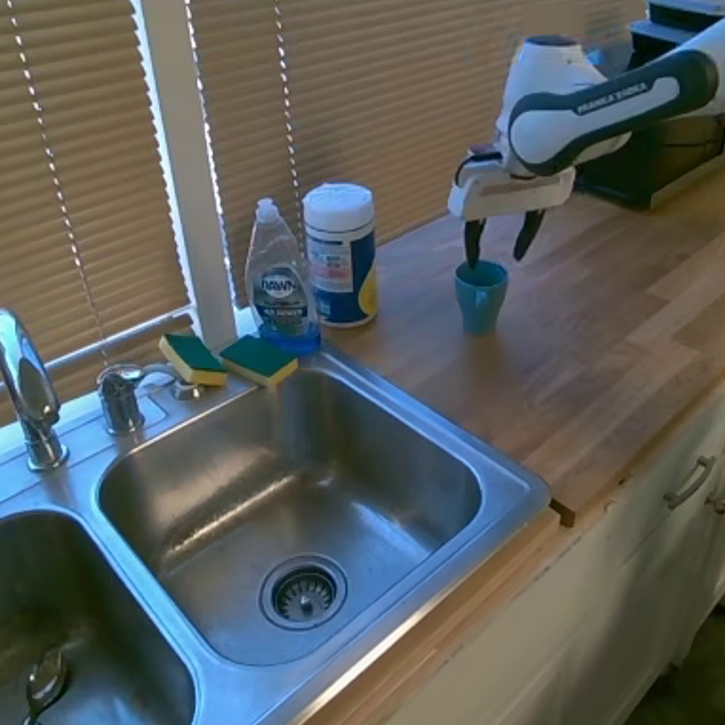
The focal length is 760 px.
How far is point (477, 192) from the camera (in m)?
1.048
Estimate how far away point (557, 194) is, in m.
1.127
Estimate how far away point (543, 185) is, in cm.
110.5
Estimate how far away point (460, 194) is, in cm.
104.8
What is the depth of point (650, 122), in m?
0.807
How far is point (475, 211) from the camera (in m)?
1.067
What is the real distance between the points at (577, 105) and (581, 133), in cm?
3.2
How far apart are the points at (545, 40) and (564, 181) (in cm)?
23.0
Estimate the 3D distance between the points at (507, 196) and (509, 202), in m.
0.012
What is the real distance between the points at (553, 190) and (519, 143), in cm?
23.5
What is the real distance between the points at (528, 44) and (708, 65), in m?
0.263
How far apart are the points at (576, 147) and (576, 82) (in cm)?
13.1
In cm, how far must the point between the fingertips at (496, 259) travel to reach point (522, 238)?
5.1
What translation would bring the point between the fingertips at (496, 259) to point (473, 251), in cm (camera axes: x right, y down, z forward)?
-3.9, -1.0, -4.7
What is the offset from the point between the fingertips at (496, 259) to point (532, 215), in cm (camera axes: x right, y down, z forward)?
4.9, -6.4, -3.5
